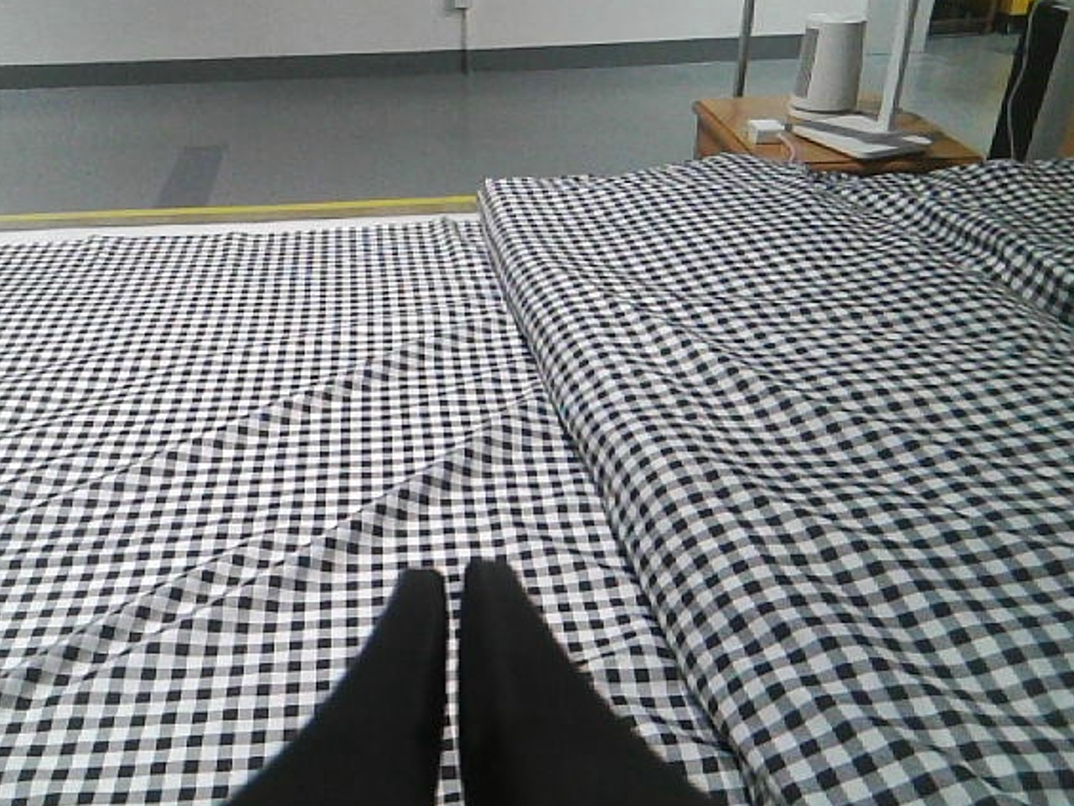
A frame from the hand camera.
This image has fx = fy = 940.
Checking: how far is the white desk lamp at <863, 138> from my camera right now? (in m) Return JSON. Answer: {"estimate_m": 1.775}
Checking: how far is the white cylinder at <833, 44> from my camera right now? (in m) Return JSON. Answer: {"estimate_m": 1.877}
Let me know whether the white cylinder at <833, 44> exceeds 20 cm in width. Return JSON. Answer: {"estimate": false}
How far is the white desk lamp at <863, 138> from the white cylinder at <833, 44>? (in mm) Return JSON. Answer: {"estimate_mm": 237}
